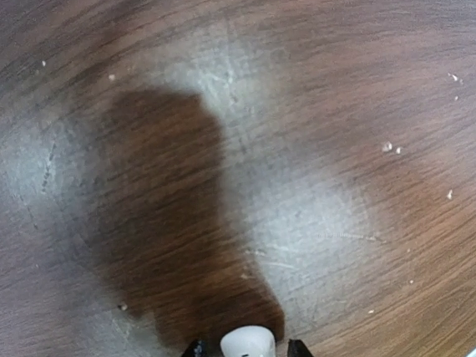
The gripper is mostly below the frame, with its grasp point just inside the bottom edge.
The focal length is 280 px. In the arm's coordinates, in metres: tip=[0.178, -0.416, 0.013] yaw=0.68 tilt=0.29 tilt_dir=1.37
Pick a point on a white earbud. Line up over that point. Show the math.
White earbud: pixel (247, 348)
Spot straight below the gripper: (247, 352)
Error right in the image ≈ 0.000 m
Error up in the image ≈ 0.004 m
Image right, in the arm's axes = (cos(yaw), sin(yaw)) = (cos(0.68), sin(0.68)) = (0.778, 0.629)
Image up, in the arm's axes = (-sin(yaw), cos(yaw)) = (-0.629, 0.778)
Move = error right × image right + error up × image up = 0.000 × (0.778, 0.629) + 0.004 × (-0.629, 0.778) = (-0.003, 0.003) m
New position = tip + move = (0.178, -0.416) + (-0.003, 0.003) = (0.175, -0.413) m
Distance to move = √((-0.003)² + 0.003²) = 0.004 m
Lined up before moving (within 0.02 m)? 0.004 < 0.02, so yes
